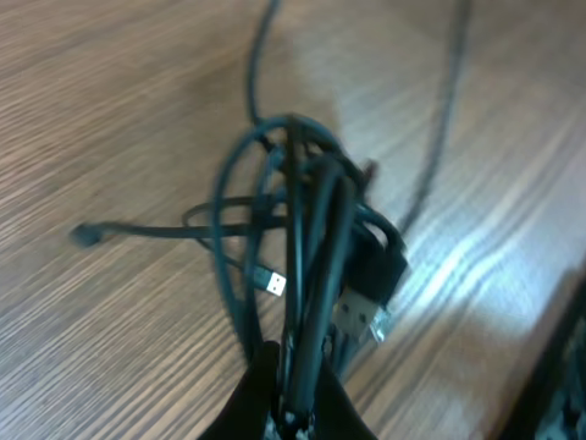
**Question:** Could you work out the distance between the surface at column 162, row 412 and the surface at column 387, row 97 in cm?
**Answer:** 28.0 cm.

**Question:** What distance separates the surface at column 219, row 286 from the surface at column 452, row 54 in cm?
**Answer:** 30.5 cm.

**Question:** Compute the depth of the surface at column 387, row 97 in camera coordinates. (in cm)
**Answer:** 32.9 cm.

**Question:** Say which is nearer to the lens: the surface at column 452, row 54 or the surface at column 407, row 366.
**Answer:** The surface at column 407, row 366.

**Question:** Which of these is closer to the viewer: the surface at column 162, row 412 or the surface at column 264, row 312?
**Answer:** The surface at column 162, row 412.

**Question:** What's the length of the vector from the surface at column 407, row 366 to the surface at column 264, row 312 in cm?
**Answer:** 11.6 cm.

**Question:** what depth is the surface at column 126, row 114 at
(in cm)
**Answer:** 24.3 cm.

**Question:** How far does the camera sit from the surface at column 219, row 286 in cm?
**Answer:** 24.3 cm.

